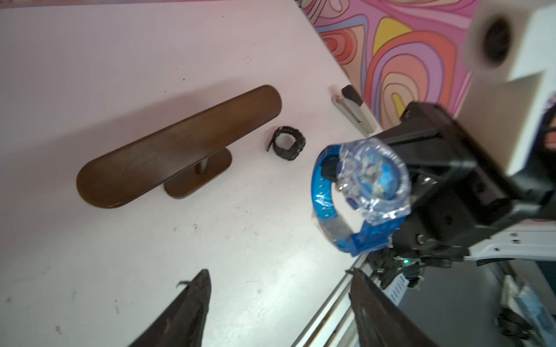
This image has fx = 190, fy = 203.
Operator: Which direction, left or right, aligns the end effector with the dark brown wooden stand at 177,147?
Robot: Left.
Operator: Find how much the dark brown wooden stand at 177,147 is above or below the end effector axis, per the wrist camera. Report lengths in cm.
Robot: Up by 1.5cm.
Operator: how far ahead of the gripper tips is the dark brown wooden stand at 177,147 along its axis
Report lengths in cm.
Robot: 13.5cm.
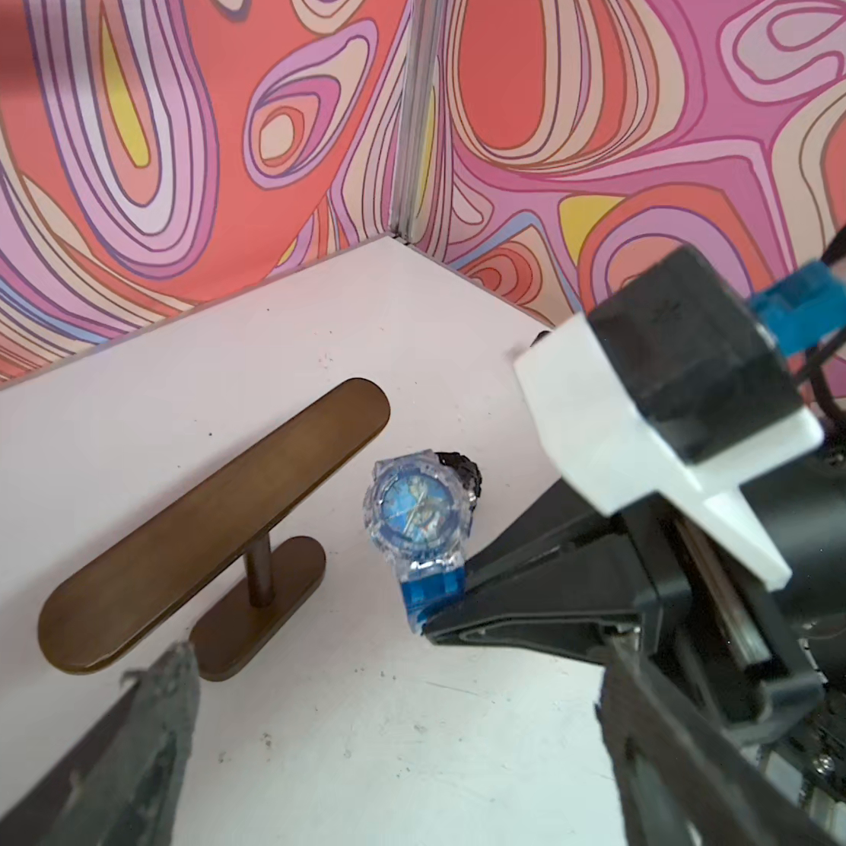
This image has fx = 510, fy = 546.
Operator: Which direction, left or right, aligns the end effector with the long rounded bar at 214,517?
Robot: Left.
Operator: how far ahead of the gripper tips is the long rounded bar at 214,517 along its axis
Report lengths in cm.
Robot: 17.1cm.
